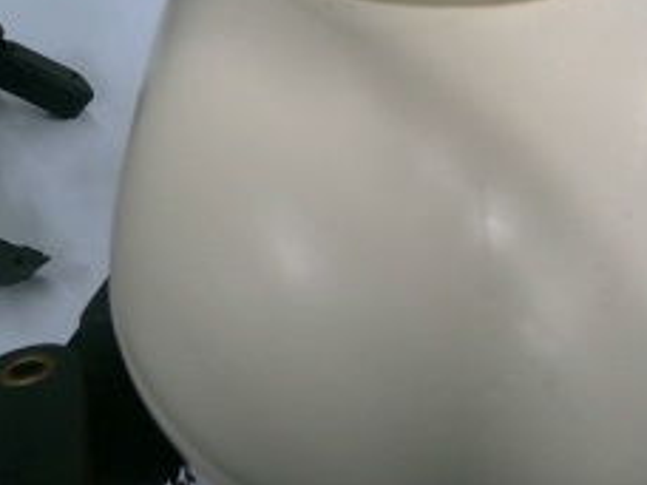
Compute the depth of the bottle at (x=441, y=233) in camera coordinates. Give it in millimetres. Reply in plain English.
In camera coordinates, the bottle at (x=441, y=233) has a depth of 57 millimetres.

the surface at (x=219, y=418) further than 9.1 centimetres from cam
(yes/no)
No

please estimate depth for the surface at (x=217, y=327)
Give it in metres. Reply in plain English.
In this image, the depth of the surface at (x=217, y=327) is roughly 0.061 metres.

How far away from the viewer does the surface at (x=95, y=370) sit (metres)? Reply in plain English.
The camera is separated from the surface at (x=95, y=370) by 0.080 metres.

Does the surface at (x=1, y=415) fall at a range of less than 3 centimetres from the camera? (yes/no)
No

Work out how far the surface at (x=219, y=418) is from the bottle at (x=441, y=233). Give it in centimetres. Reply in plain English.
Measured in 3D, the distance from the surface at (x=219, y=418) to the bottle at (x=441, y=233) is 2.8 centimetres.

